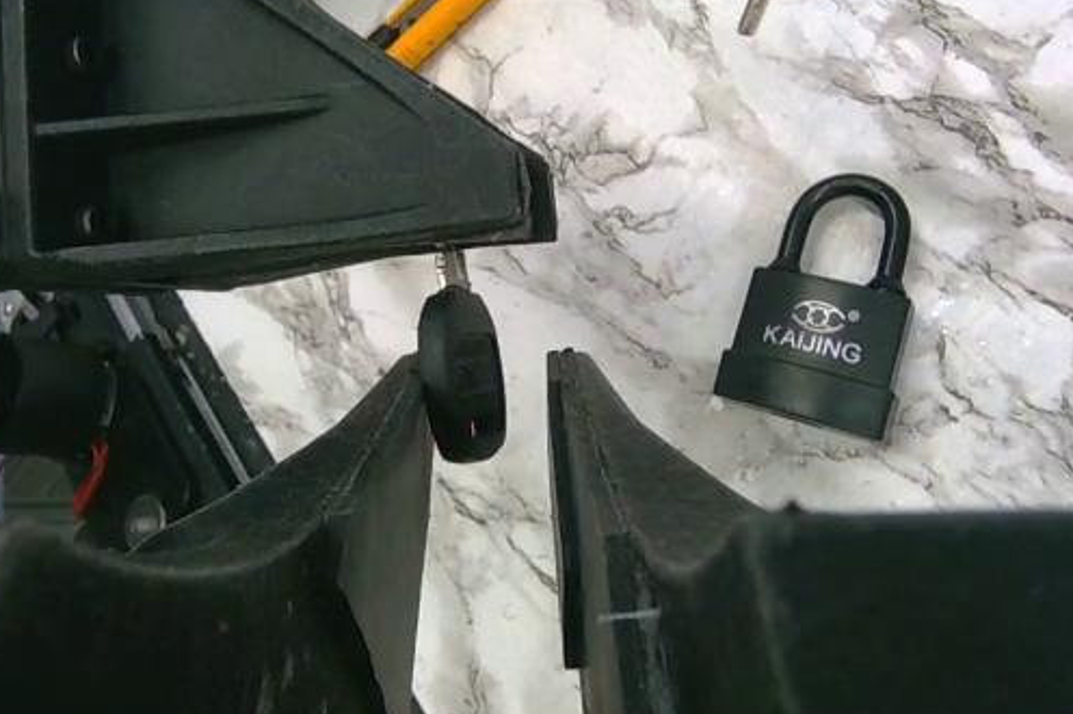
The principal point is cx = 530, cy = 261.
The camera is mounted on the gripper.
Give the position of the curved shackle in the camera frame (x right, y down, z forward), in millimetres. [116, -25, 291]
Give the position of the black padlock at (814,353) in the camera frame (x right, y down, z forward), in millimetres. [92, 30, 274]
